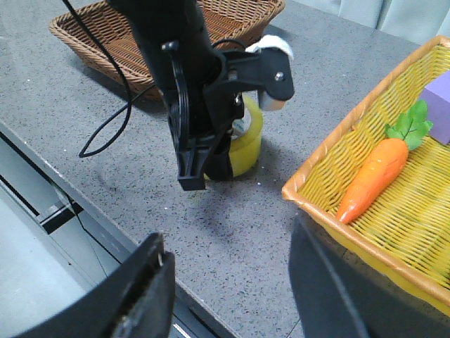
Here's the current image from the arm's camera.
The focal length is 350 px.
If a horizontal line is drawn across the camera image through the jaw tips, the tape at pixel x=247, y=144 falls above it.
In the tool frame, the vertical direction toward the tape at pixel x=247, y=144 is down.
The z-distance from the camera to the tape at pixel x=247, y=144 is 39.0 cm.
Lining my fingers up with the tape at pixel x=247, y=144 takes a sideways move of 2.3 cm to the right.
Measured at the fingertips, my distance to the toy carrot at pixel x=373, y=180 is 30.3 cm.
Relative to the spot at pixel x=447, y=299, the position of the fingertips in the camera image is higher.
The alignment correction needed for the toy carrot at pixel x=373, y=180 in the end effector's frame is 15.7 cm to the right and 8.1 cm down.
